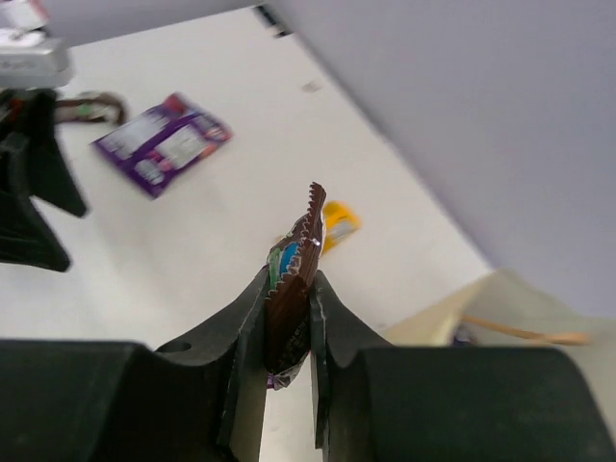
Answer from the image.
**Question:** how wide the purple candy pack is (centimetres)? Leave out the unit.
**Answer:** 16.4

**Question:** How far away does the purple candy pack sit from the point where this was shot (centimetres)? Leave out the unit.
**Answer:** 58.7

